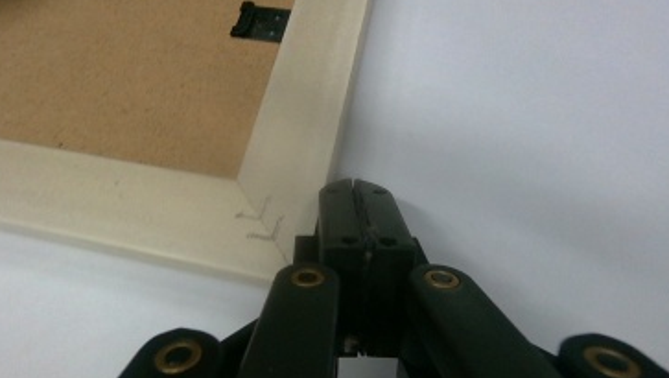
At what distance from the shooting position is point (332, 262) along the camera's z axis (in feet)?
0.253

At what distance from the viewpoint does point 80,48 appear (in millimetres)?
165

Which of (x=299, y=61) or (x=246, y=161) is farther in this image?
(x=299, y=61)

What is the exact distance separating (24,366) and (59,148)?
0.076m

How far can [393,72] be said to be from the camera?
165mm

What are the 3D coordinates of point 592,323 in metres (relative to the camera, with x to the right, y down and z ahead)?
(0.080, 0.042, 0.127)

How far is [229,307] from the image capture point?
114mm

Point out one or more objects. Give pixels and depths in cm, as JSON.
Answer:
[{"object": "black turn clip", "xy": [257, 21], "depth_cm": 16.8}]

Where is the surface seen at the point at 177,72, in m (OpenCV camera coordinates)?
(-0.064, -0.047, 0.160)

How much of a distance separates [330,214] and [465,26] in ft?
0.410

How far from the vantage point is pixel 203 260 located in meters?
0.110

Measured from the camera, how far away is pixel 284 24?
0.167 metres

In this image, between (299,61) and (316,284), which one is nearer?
(316,284)

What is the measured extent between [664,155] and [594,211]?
35 millimetres

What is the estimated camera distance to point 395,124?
0.156m

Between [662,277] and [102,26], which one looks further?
[102,26]

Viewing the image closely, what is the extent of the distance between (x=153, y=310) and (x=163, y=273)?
0.050ft

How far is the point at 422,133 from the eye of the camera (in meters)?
0.154
